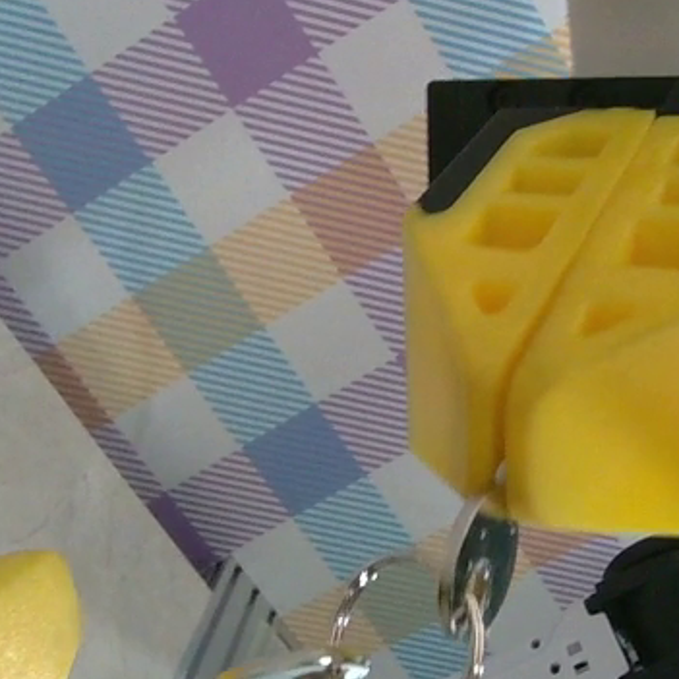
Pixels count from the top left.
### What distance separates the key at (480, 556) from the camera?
6.9 cm

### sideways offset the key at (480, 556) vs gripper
right by 0.2 cm

